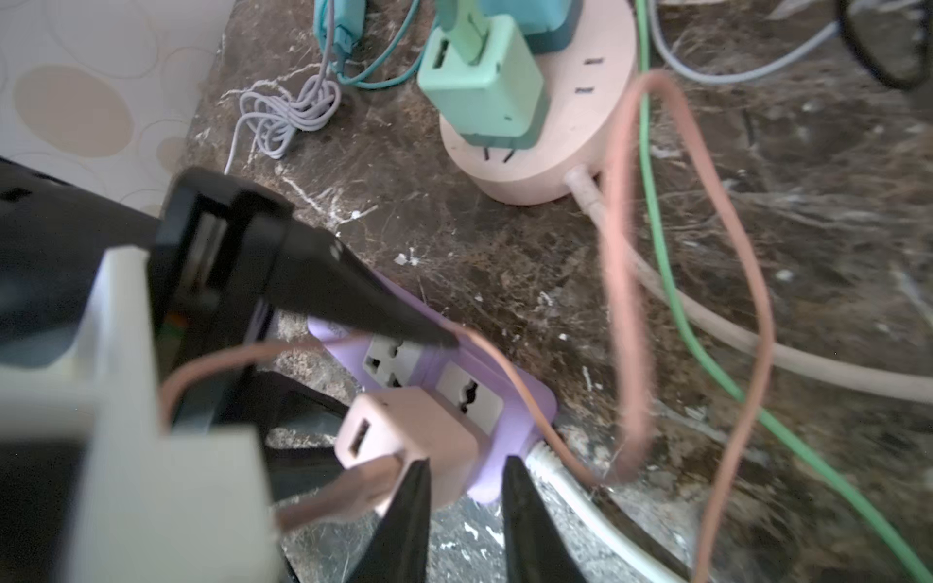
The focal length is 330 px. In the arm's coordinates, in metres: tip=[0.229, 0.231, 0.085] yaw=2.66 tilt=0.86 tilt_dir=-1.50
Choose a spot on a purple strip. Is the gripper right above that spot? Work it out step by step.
Purple strip: at (513, 426)
Going straight down, the gripper lands at: (520, 444)
Error right in the picture ~ -0.002 m
Error up in the picture ~ 0.007 m
Picture right, in the arm's axes = (cos(yaw), sin(yaw)) = (cos(2.66), sin(2.66)) = (-0.886, 0.463)
Picture up, in the arm's axes = (-sin(yaw), cos(yaw)) = (-0.463, -0.886)
Move = error right * picture right + error up * picture up = -0.002 * (-0.886, 0.463) + 0.007 * (-0.463, -0.886) = (-0.001, -0.007) m
Goal = tip + move = (0.229, 0.231) + (-0.001, -0.007) = (0.228, 0.224) m
Length of the move = sqrt((-0.001)**2 + (-0.007)**2) = 0.007 m
Lined up (within 0.02 m)? 0.007 < 0.02, so yes
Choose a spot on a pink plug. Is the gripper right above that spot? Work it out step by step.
Pink plug: at (404, 438)
Going straight down, the gripper lands at: (520, 444)
Error right in the picture ~ -0.024 m
Error up in the picture ~ 0.007 m
Picture right, in the arm's axes = (cos(yaw), sin(yaw)) = (cos(2.66), sin(2.66)) = (-0.886, 0.463)
Picture up, in the arm's axes = (-sin(yaw), cos(yaw)) = (-0.463, -0.886)
Move = error right * picture right + error up * picture up = -0.024 * (-0.886, 0.463) + 0.007 * (-0.463, -0.886) = (0.018, -0.017) m
Goal = tip + move = (0.229, 0.231) + (0.018, -0.017) = (0.247, 0.214) m
Length of the move = sqrt(0.018**2 + (-0.017)**2) = 0.025 m
Lined up (within 0.02 m)? 0.025 >= 0.02, so no
